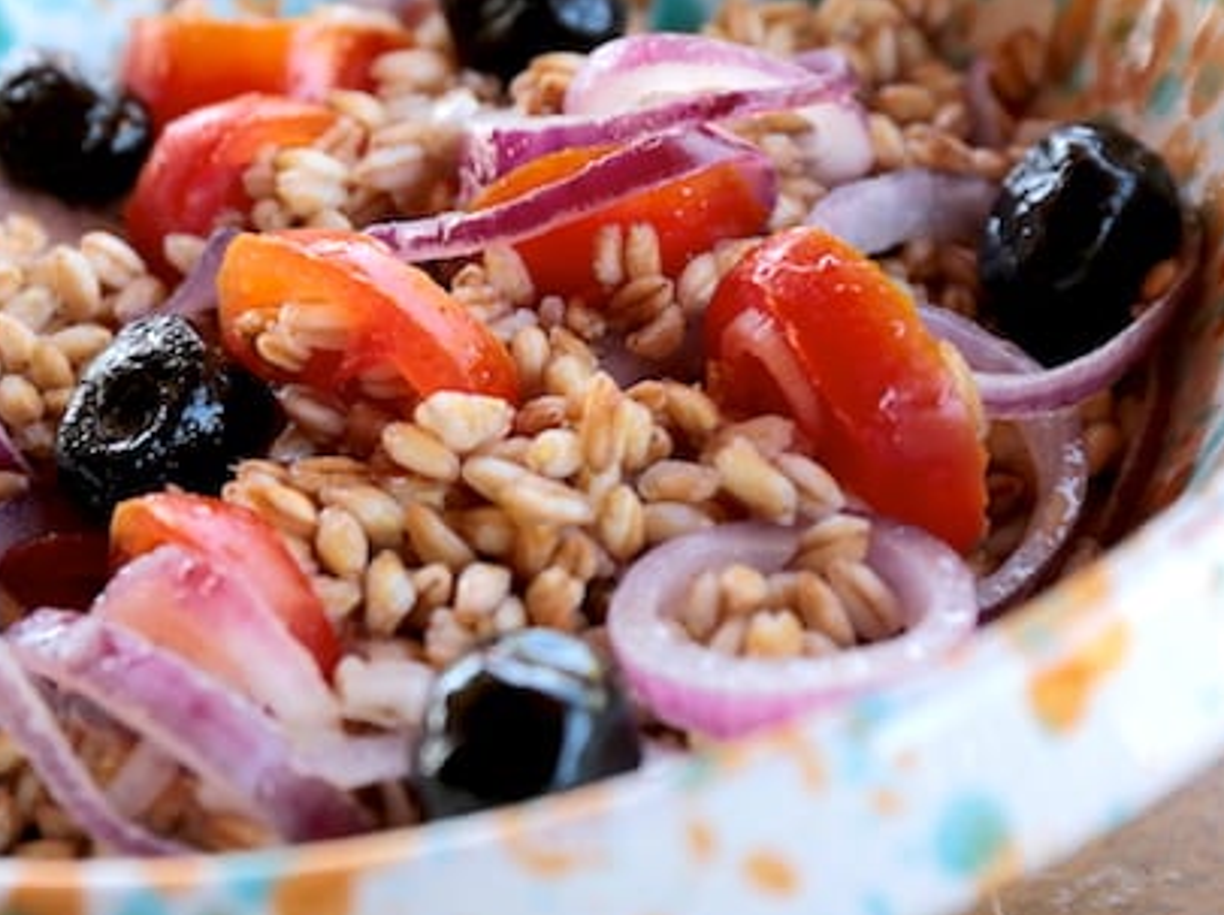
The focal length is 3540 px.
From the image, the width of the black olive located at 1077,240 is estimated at two centimetres.
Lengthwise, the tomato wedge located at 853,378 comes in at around four centimetres.
